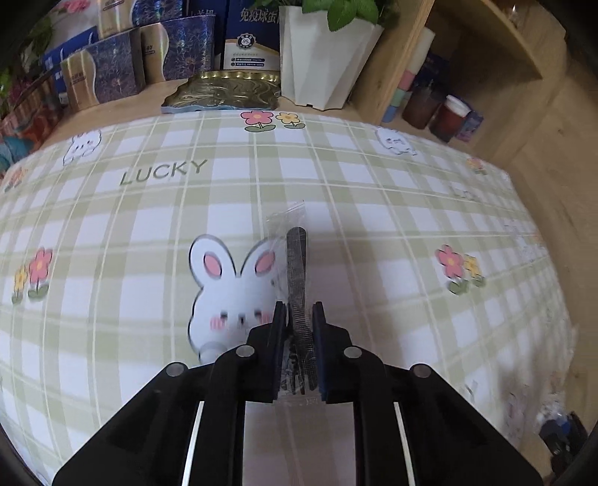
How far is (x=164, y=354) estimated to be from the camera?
0.380 ft

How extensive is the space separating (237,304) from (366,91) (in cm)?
42.4

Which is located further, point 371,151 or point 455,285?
point 371,151

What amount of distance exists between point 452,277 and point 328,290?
138 millimetres

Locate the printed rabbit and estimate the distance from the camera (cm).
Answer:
[234,288], 14.8 cm

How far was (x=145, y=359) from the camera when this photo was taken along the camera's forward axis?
4.33 inches

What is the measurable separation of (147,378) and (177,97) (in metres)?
0.437

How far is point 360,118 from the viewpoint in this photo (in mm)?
373

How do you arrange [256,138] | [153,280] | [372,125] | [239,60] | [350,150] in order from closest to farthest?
[153,280]
[256,138]
[350,150]
[372,125]
[239,60]

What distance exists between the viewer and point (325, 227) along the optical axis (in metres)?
0.190

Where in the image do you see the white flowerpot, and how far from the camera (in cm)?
(321, 64), 27.2 cm

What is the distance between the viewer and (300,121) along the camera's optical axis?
0.274m

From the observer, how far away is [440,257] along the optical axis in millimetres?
202

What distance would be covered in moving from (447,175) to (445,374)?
0.296 m

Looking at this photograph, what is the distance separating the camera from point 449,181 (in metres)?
0.290

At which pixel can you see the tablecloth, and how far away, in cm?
(392, 224), 20.9 cm

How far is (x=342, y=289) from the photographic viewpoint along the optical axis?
0.163 metres

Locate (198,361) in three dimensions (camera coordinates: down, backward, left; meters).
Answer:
(0.069, -0.119, 0.060)

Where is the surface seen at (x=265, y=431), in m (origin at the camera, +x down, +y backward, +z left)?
(0.110, -0.105, 0.019)

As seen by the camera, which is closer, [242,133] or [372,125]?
[242,133]
